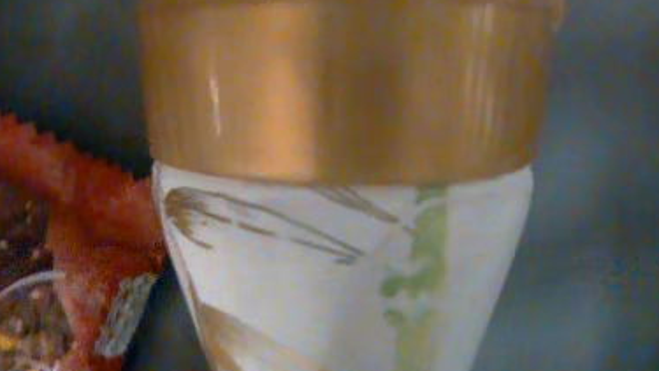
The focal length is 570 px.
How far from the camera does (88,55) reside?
117mm

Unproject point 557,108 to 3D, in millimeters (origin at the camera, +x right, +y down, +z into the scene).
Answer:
(41, -14, 100)

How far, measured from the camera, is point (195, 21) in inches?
3.06

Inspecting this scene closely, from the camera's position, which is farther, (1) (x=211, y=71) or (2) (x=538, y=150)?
(2) (x=538, y=150)

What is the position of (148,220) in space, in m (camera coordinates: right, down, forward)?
(-0.036, 0.007, 0.116)

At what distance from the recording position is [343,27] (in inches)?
2.95

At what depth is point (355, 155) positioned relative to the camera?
79mm

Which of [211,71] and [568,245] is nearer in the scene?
[211,71]

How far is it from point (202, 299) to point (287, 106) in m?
0.029

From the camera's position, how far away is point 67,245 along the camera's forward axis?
0.381ft

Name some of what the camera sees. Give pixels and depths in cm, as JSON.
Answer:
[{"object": "gold-capped tube", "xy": [347, 215], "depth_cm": 7.9}]

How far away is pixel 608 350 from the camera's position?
0.337 ft

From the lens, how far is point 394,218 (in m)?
0.080

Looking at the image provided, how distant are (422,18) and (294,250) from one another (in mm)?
36

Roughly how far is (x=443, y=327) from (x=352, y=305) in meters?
0.016

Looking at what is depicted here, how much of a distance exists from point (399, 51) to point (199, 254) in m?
0.039

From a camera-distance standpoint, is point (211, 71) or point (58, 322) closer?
point (211, 71)

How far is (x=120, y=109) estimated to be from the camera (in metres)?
0.117
